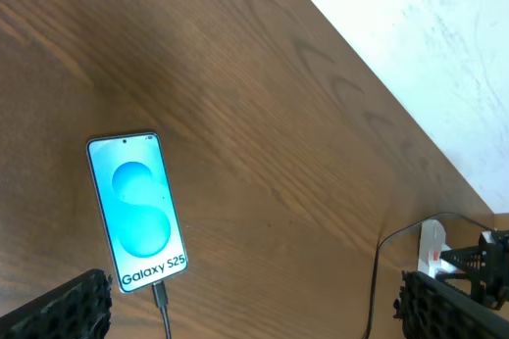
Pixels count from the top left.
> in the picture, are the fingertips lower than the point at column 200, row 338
no
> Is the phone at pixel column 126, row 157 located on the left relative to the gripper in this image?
yes
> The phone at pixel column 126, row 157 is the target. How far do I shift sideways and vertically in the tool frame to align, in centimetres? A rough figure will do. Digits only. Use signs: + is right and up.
(-12, -5)
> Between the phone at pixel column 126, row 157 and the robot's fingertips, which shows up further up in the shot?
the phone at pixel column 126, row 157
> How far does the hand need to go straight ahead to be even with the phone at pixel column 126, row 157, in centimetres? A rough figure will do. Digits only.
21
